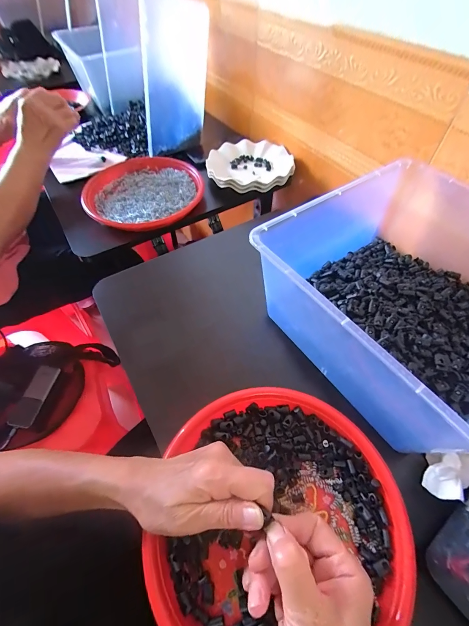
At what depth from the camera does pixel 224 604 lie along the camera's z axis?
0.253 m

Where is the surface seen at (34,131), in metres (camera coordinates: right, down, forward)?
(-0.397, -0.360, 0.573)

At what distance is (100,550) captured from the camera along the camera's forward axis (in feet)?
1.393

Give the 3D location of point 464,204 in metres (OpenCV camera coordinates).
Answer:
(0.313, -0.147, 0.392)

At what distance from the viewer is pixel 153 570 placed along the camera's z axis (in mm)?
248

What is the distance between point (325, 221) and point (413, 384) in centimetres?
25.3

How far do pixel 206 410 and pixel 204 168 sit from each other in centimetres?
59.8

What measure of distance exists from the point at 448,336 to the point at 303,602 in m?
0.321

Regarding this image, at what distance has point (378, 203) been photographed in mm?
449

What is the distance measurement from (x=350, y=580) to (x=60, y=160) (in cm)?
89.2

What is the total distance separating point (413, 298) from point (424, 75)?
298 millimetres

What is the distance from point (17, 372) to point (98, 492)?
0.544m

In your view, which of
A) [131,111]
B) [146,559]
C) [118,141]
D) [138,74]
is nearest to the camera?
[146,559]

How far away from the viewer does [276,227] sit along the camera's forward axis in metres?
0.344

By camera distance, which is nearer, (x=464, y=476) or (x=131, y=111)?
(x=464, y=476)

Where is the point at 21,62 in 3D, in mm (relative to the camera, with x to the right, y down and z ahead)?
(-819, -962, 1110)

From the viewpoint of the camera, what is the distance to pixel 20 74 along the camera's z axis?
3.566 ft

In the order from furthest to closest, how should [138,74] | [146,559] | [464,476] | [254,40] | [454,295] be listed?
1. [138,74]
2. [254,40]
3. [454,295]
4. [464,476]
5. [146,559]

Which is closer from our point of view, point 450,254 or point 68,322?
point 450,254

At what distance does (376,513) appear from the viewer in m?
0.282

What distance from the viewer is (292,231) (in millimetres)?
365

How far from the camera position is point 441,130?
0.401m
